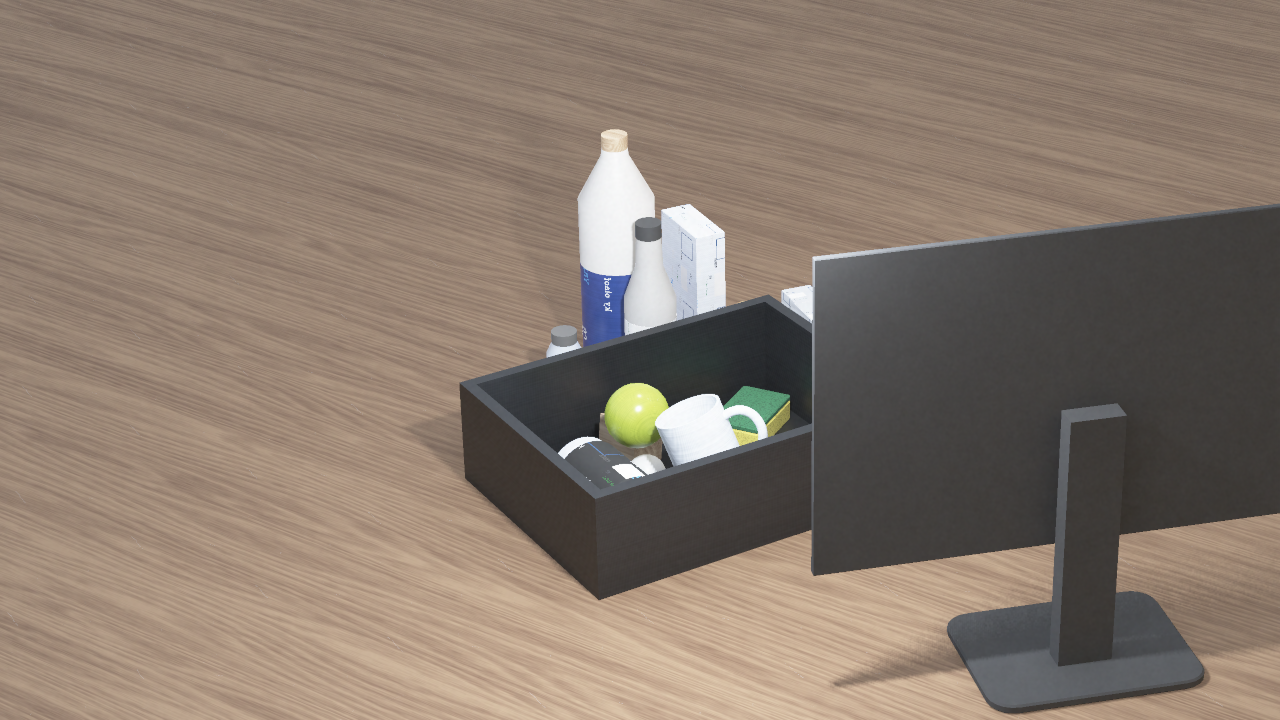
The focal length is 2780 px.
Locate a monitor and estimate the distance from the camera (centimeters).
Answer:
(1049, 426), 260.5 centimeters

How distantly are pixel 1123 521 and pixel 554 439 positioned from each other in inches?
27.98

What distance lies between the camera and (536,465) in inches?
114.09

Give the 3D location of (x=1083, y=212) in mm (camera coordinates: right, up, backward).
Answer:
(586, 195, -3670)

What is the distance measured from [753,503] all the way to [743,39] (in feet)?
4.961

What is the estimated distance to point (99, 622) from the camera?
9.292 ft

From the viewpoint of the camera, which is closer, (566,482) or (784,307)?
(566,482)

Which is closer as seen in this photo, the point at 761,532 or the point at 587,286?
the point at 761,532

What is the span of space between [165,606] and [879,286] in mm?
851

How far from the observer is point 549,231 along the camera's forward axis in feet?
12.001

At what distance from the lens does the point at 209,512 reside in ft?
9.925

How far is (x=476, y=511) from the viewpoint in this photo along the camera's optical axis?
9.885 feet

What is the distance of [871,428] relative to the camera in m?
2.565

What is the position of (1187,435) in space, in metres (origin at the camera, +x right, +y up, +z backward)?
(0.521, -0.072, -2.642)

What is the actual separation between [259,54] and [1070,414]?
6.601ft

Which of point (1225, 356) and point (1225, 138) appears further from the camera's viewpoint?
point (1225, 138)

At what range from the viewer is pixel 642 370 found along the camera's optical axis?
10.267ft

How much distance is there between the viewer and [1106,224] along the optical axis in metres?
2.525
